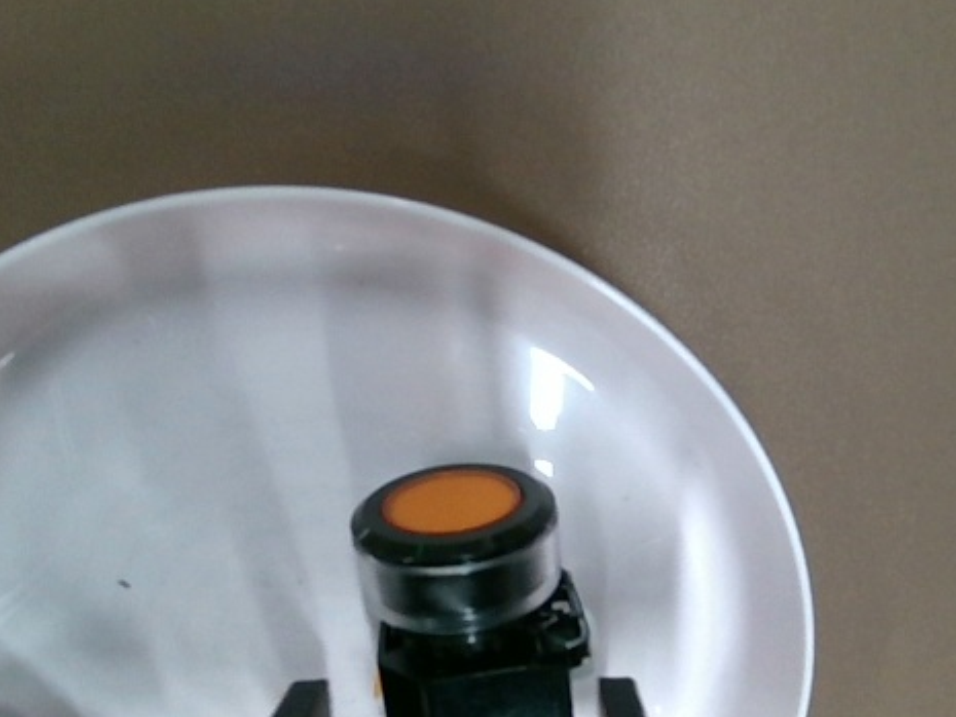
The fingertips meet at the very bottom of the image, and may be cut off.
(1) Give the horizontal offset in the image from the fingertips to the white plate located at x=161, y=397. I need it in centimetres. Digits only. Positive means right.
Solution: -5.1
